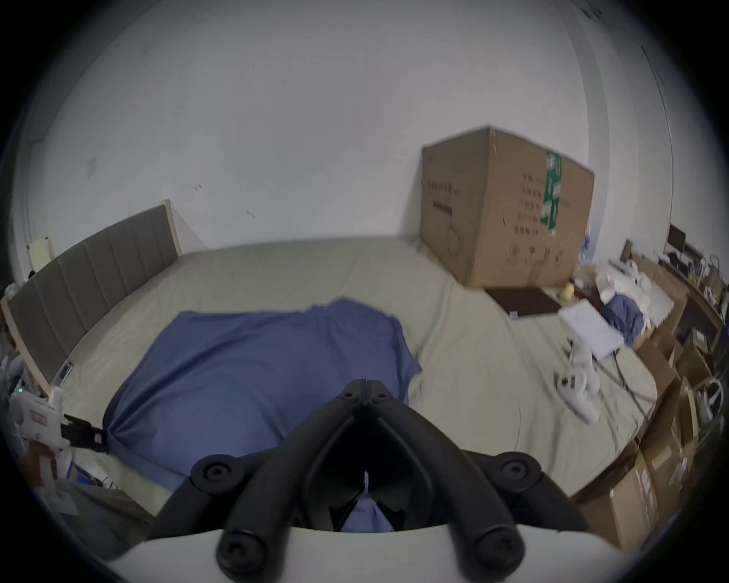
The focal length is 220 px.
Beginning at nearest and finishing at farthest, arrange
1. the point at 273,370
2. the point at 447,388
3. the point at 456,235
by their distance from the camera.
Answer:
the point at 447,388, the point at 273,370, the point at 456,235

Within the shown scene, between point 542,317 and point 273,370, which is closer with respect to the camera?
point 273,370

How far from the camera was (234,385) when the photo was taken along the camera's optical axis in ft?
1.048

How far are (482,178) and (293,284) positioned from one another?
64.0cm

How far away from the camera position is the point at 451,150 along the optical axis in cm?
63.4

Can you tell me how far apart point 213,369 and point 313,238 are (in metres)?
0.896

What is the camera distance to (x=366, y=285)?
642 mm

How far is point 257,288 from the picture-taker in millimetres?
635

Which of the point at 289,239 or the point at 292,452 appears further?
the point at 289,239

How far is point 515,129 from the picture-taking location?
2.685 feet

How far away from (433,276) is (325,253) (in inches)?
17.90

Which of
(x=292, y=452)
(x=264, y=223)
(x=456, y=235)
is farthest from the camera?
(x=264, y=223)

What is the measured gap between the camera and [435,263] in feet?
2.637

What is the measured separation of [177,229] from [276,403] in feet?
4.593

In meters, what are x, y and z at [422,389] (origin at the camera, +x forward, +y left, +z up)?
(0.329, -0.097, -0.163)

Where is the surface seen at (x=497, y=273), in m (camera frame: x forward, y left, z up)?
(0.602, -0.425, 0.060)

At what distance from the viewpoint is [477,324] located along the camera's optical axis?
470 mm

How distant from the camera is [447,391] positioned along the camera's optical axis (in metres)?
0.321

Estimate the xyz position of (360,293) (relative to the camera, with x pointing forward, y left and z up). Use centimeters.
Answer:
(60.5, 1.0, -0.3)

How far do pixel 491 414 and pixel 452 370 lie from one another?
0.111 metres

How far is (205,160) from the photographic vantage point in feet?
2.761

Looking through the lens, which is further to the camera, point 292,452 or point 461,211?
point 461,211

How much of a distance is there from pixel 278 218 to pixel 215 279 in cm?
51.4
